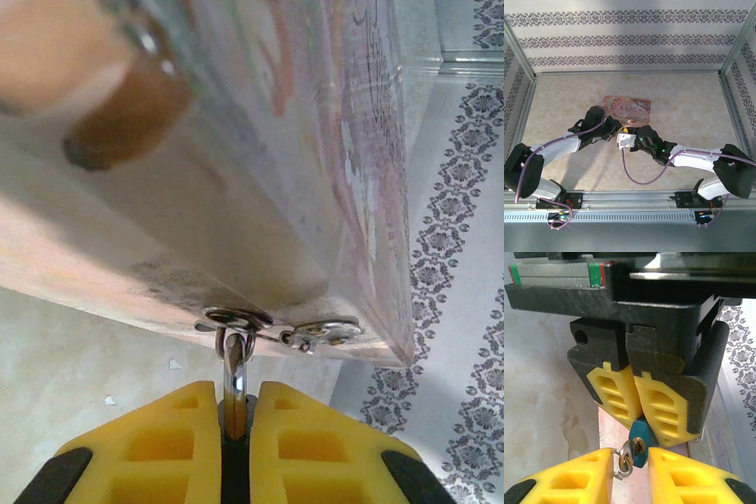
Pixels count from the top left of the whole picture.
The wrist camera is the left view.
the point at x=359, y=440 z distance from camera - 6.7 centimetres.
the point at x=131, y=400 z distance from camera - 24.1 centimetres.
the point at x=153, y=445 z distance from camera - 7.1 centimetres.
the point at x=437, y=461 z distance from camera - 62.5 centimetres.
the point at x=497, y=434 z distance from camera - 60.1 centimetres.
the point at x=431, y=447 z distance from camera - 63.2 centimetres.
